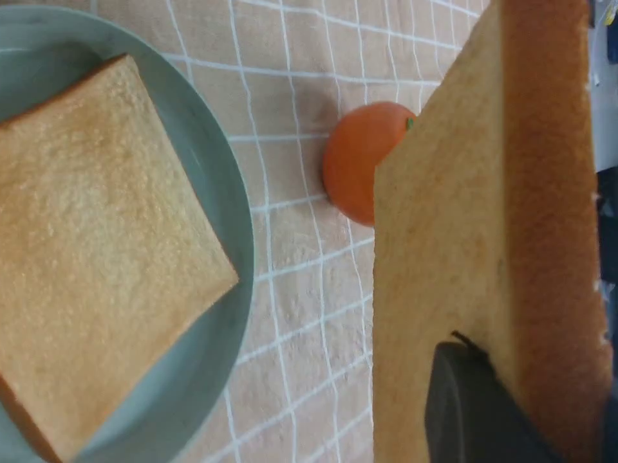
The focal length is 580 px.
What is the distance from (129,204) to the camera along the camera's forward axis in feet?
0.784

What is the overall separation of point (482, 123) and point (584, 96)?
19 mm

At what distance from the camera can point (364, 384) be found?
423 mm

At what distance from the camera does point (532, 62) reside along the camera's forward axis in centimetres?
10.9

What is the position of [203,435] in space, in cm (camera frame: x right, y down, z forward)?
(-5.4, 10.4, 29.2)

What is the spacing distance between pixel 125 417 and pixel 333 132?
0.715ft

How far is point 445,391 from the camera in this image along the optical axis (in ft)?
0.344

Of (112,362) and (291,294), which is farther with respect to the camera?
(291,294)

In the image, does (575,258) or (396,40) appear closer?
(575,258)

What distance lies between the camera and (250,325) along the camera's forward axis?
328 mm

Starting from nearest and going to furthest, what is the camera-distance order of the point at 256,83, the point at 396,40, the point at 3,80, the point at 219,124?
the point at 3,80 → the point at 219,124 → the point at 256,83 → the point at 396,40

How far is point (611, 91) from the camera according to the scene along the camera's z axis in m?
1.352

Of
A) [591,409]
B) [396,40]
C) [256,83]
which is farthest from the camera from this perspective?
[396,40]

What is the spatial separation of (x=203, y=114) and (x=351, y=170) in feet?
0.370

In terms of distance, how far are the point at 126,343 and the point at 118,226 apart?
1.89 inches

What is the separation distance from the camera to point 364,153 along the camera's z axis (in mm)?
357

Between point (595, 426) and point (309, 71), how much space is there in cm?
33.1

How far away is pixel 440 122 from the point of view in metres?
0.145

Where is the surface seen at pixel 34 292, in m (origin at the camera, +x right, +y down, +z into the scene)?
(-0.099, 0.022, 0.204)

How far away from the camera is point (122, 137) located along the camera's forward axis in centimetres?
23.9

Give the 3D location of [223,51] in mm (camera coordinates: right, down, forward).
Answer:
(-48, -100, 323)

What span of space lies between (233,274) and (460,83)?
18.1 cm

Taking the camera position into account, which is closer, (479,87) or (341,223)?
(479,87)
